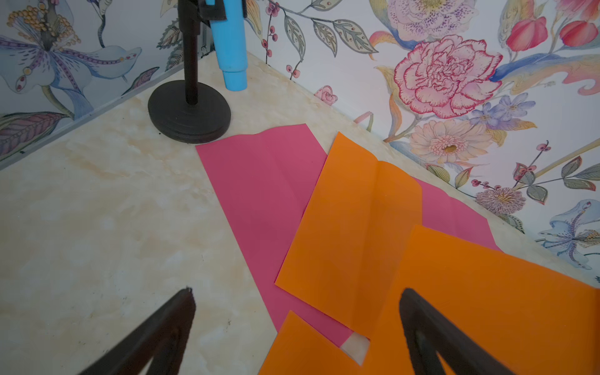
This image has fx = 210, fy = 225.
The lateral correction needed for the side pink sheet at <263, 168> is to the left.
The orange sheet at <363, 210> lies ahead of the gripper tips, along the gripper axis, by two hundred thirty millimetres.
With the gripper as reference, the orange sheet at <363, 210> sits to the right.
